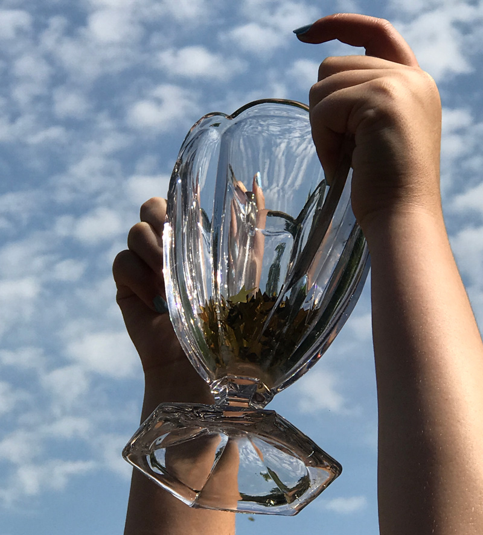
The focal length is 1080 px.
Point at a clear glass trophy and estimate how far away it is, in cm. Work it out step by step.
Position in the image: (250, 307)
Edges: (229, 509), (274, 99)
Apparent size = sqrt((274 - 229)^2 + (509 - 99)^2) = 412 px
True size: about 24.5 cm
Distance = focal length * true size / apparent size = 1080 * 24.5 / 412 = 64.2 cm
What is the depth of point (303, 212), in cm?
64.4
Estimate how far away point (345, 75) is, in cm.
63.0
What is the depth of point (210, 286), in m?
0.655
